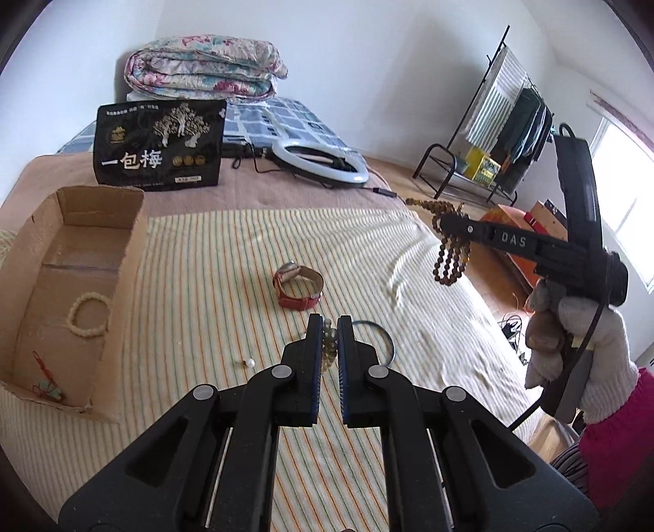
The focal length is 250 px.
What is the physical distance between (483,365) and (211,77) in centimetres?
129.8

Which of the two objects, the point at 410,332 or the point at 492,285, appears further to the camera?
the point at 492,285

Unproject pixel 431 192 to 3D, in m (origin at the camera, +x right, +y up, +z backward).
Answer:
(0.837, 0.526, -1.884)

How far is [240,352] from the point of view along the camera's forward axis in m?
0.222

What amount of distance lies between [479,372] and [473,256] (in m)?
1.251

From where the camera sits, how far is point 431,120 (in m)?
1.863

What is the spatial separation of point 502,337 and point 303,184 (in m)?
0.513

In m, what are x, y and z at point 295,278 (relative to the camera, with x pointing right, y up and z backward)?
(-0.041, -0.026, -0.319)

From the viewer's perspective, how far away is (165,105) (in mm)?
281

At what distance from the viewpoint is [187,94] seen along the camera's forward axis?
2.594 ft

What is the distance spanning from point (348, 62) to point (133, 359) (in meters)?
1.853

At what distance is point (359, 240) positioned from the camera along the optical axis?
41.7cm

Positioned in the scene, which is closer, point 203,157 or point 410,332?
point 410,332

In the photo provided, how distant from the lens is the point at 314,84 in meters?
1.387

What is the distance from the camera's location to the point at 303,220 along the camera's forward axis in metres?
0.414

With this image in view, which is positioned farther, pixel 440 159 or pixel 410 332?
pixel 440 159

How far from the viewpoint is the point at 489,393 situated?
10.87 inches

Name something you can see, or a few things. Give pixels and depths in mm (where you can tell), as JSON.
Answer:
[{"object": "ring light", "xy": [319, 162]}, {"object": "folded quilt", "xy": [204, 73], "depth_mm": 770}, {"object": "open cardboard box", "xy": [69, 294]}, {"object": "cream bead bracelet", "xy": [87, 314]}, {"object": "clothes rack", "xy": [498, 138], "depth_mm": 1744}, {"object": "black snack bag", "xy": [160, 147], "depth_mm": 315}]
